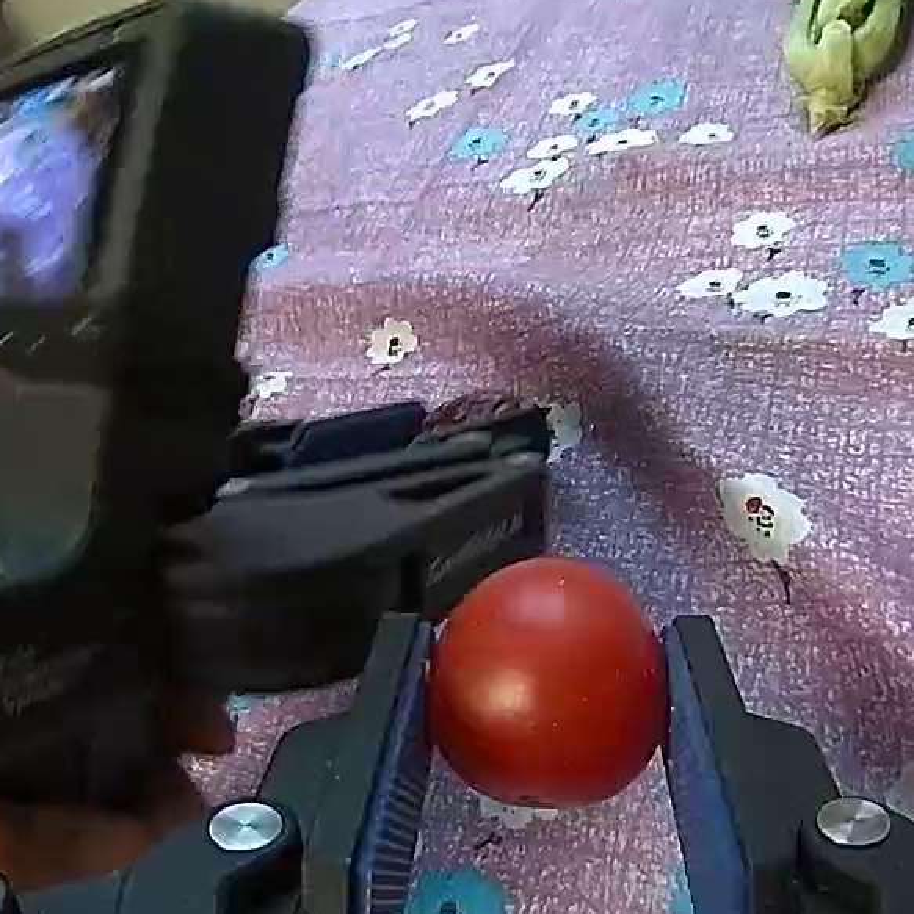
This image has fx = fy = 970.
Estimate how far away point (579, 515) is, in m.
0.242
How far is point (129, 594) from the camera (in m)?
0.113
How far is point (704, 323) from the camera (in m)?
0.256
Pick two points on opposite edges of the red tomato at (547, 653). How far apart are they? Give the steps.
Physical span ≈ 3.1 cm
Edge pixels: (547, 555), (547, 808)
Span in the image = 808 - 555 = 253 px
